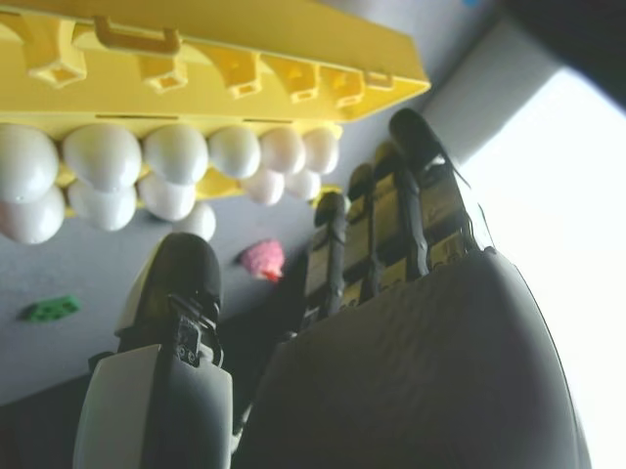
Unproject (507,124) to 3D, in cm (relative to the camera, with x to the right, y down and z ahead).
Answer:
(18.8, -12.8, 33.9)

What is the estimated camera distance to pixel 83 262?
31.3cm

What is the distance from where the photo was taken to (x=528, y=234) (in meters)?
0.382

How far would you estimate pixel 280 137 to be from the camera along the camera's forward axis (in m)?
0.243

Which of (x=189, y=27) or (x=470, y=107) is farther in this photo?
(x=470, y=107)

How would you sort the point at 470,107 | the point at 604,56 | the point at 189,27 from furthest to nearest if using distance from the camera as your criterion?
the point at 470,107 → the point at 604,56 → the point at 189,27

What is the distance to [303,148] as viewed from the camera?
0.255m

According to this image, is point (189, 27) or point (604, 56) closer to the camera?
point (189, 27)

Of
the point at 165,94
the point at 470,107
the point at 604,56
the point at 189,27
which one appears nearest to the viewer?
the point at 189,27

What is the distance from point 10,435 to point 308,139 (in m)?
0.720

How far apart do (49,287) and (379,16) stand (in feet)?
1.304

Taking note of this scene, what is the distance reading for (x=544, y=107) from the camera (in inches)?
12.15

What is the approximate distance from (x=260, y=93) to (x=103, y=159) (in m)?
0.102

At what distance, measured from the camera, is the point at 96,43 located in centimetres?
13.6

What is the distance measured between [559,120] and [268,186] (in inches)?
11.23

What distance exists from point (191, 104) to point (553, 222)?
0.375 m

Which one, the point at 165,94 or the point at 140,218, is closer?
the point at 165,94

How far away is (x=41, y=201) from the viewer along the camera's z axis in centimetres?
17.9

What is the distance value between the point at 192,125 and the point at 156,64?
67 millimetres

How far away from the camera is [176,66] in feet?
0.450

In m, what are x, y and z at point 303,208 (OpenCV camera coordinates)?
(-0.041, -0.052, 0.468)

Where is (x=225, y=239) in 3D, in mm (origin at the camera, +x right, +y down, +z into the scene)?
(-142, -5, 425)

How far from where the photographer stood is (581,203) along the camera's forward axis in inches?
12.71
